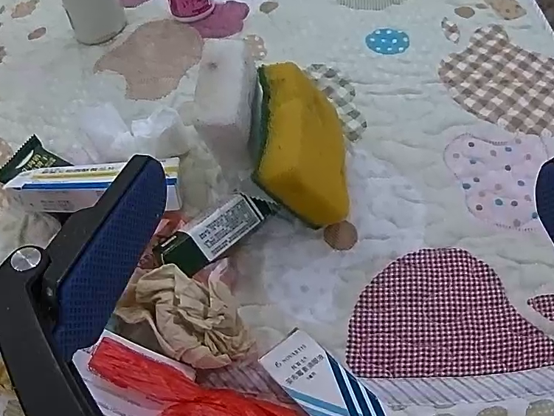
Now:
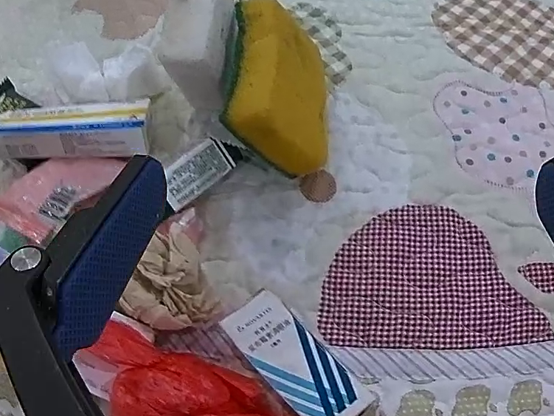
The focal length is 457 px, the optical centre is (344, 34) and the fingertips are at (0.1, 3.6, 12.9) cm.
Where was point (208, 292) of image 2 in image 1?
[244, 334]
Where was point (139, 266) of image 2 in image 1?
[182, 311]
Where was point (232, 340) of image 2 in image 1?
[269, 375]
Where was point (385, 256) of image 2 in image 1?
[405, 296]
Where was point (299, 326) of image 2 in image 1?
[331, 359]
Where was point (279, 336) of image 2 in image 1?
[314, 369]
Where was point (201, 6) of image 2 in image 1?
[230, 74]
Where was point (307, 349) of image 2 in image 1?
[340, 380]
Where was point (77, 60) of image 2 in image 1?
[107, 122]
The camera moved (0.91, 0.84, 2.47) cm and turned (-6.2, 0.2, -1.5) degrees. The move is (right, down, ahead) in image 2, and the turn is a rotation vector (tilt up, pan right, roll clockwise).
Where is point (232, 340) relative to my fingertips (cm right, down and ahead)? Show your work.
In image 1: (269, 375)
Lens distortion: too large to triangulate
Depth by eye ≈ 15.9 cm
Right of the camera ≈ -4.8 cm
Down from the camera ≈ 13.0 cm
Offset = (right, down, depth) - fingertips = (-4.8, 13.0, 15.9) - (0.1, 3.6, 12.9) = (-4.9, 9.4, 3.0) cm
Between the fingers? no
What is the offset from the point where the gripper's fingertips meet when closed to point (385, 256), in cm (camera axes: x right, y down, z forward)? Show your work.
In image 1: (405, 296)
Lens distortion: too large to triangulate
Depth by eye ≈ 21.8 cm
Right of the camera ≈ 2.1 cm
Down from the camera ≈ 11.6 cm
Offset = (right, down, depth) - fingertips = (2.1, 11.6, 21.8) - (0.1, 3.6, 12.9) = (2.0, 8.0, 8.9) cm
Between the fingers? no
